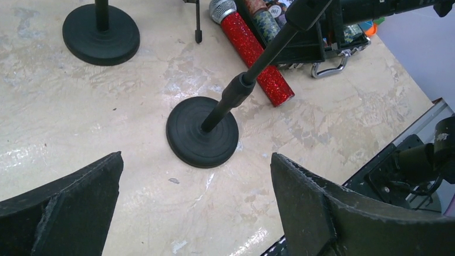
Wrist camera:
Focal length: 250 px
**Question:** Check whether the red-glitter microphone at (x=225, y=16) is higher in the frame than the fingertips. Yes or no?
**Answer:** yes

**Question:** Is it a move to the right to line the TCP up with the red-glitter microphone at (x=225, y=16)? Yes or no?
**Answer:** yes

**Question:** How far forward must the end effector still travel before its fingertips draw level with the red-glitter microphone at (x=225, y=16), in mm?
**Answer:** 352mm

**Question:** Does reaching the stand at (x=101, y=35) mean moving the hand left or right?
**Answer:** left

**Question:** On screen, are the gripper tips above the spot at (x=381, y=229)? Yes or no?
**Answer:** yes

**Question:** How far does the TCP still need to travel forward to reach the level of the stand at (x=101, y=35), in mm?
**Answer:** 256mm

